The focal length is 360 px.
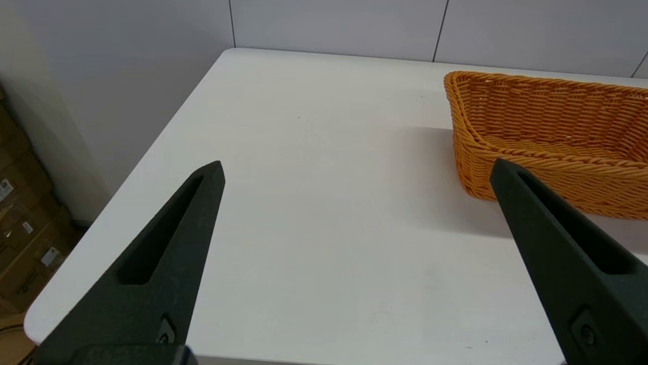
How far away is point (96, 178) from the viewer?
108.0 cm

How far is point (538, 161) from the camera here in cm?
32.4

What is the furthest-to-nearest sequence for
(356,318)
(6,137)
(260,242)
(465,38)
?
(6,137) → (465,38) → (260,242) → (356,318)

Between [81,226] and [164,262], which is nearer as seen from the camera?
[164,262]

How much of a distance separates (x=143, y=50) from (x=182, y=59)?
3.05 inches

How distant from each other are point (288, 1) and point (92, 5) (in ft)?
1.207

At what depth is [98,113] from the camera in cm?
85.3

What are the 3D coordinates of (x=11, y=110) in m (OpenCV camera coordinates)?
(-0.791, -0.182, 0.926)

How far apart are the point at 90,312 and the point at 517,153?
0.352 m

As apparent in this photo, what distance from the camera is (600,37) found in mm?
647

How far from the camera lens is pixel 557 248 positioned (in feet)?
0.270

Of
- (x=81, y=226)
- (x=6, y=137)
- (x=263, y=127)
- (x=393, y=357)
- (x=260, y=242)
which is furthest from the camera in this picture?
(x=81, y=226)

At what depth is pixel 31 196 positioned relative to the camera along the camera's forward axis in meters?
1.033

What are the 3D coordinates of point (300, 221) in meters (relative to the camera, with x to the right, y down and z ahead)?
(-0.024, 0.041, 0.366)

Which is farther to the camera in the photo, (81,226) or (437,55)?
(81,226)

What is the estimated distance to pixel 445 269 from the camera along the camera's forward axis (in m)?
0.328

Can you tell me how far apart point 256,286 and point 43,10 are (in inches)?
29.10

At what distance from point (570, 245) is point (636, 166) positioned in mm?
339

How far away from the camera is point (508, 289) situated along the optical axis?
1.037 ft

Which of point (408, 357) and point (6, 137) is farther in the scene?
point (6, 137)

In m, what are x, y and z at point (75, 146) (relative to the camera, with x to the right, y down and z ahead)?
(-0.685, -0.098, 0.998)

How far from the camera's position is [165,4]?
0.665 meters

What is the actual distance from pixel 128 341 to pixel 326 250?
0.282 m
